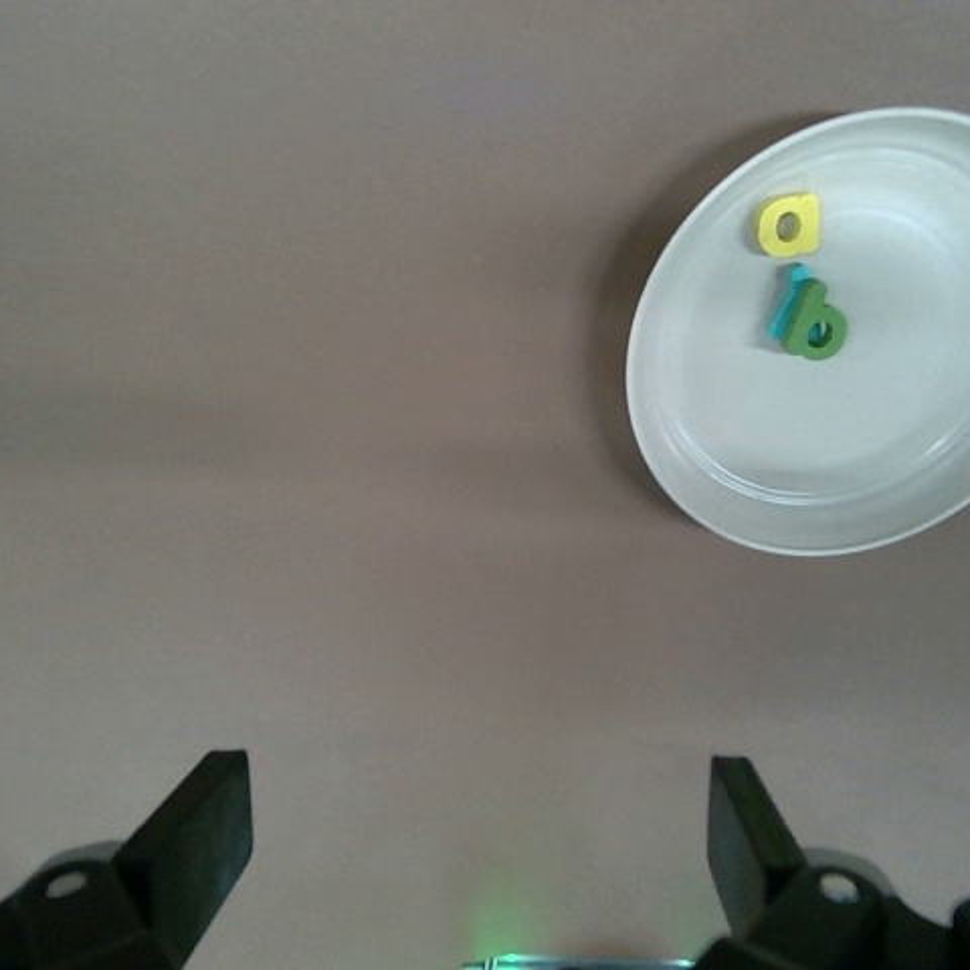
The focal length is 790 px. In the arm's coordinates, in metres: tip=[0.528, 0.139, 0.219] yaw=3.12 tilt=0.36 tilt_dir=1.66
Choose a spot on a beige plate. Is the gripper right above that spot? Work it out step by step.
Beige plate: pixel (898, 443)
Where the gripper would land: (489, 398)
Error right in the image ≈ 0.197 m
Error up in the image ≈ -0.025 m
Image right, in the arm's axes = (cos(yaw), sin(yaw)) = (cos(3.12), sin(3.12)) = (-1.000, 0.022)
Image up, in the arm's axes = (-sin(yaw), cos(yaw)) = (-0.022, -1.000)
Move = error right × image right + error up × image up = 0.197 × (-1.000, 0.022) + (-0.025) × (-0.022, -1.000) = (-0.196, 0.029) m
Goal = tip + move = (0.528, 0.139) + (-0.196, 0.029) = (0.332, 0.168) m
Distance to move = √((-0.196)² + 0.029²) = 0.198 m
Lined up (within 0.02 m)? 0.198 ≥ 0.02, so no
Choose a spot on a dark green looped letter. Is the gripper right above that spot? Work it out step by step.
Dark green looped letter: pixel (819, 332)
Where the gripper would land: (489, 398)
Error right in the image ≈ 0.147 m
Error up in the image ≈ 0.032 m
Image right, in the arm's axes = (cos(yaw), sin(yaw)) = (cos(3.12), sin(3.12)) = (-1.000, 0.022)
Image up, in the arm's axes = (-sin(yaw), cos(yaw)) = (-0.022, -1.000)
Move = error right × image right + error up × image up = 0.147 × (-1.000, 0.022) + 0.032 × (-0.022, -1.000) = (-0.148, -0.029) m
Goal = tip + move = (0.528, 0.139) + (-0.148, -0.029) = (0.380, 0.110) m
Distance to move = √((-0.148)² + (-0.029)²) = 0.151 m
Lined up (within 0.02 m)? 0.151 ≥ 0.02, so no
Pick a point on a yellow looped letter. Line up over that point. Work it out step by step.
Yellow looped letter: pixel (789, 225)
Where the gripper would land: (489, 398)
Error right in the image ≈ 0.127 m
Error up in the image ≈ 0.078 m
Image right, in the arm's axes = (cos(yaw), sin(yaw)) = (cos(3.12), sin(3.12)) = (-1.000, 0.022)
Image up, in the arm's axes = (-sin(yaw), cos(yaw)) = (-0.022, -1.000)
Move = error right × image right + error up × image up = 0.127 × (-1.000, 0.022) + 0.078 × (-0.022, -1.000) = (-0.129, -0.075) m
Goal = tip + move = (0.528, 0.139) + (-0.129, -0.075) = (0.399, 0.064) m
Distance to move = √((-0.129)² + (-0.075)²) = 0.149 m
Lined up before the move (within 0.02 m)? 0.149 ≥ 0.02, so no
